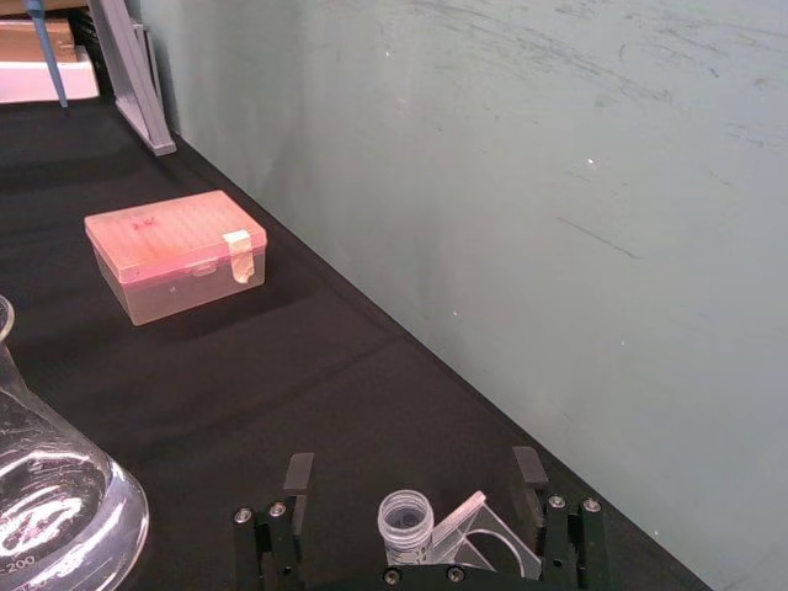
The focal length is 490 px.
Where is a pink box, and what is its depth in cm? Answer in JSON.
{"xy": [176, 255], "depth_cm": 35.7}
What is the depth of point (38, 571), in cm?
19.7
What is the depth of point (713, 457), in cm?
63.2
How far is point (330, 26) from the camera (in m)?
0.886
